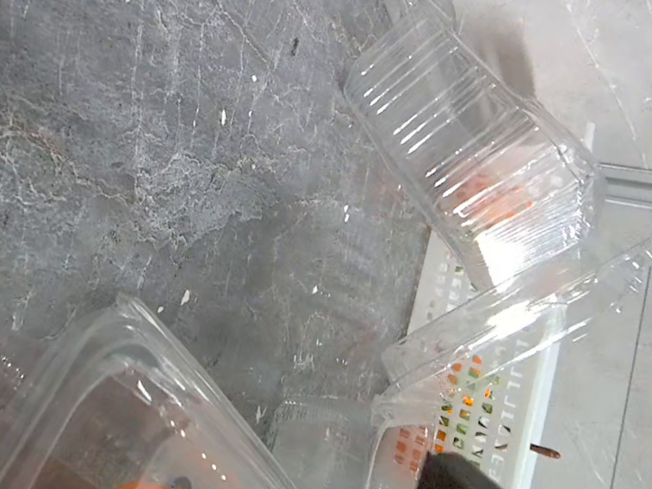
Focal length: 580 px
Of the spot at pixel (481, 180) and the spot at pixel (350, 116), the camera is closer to the spot at pixel (481, 180).
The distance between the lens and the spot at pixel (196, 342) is twenty-four centimetres.
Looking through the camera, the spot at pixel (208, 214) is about twenty-three centimetres away.
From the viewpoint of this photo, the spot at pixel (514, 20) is fifty-eight centimetres away.
